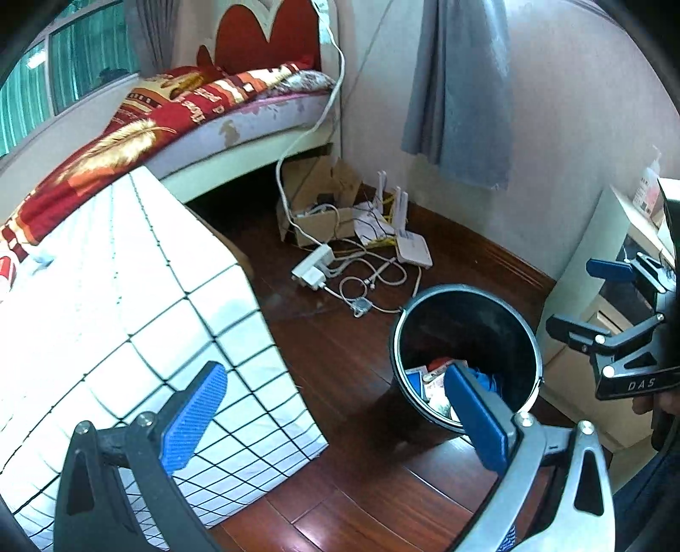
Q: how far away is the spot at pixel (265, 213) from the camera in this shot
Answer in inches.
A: About 40.1 in from the camera.
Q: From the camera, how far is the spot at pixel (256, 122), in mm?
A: 620 mm, roughly.
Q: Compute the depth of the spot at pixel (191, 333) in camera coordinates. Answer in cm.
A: The spot at pixel (191, 333) sits about 14.2 cm away.
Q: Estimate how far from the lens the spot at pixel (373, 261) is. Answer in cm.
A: 78.3 cm or so.
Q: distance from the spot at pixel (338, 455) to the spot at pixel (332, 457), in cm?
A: Around 1.2 cm.
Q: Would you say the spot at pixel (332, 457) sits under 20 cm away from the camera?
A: No
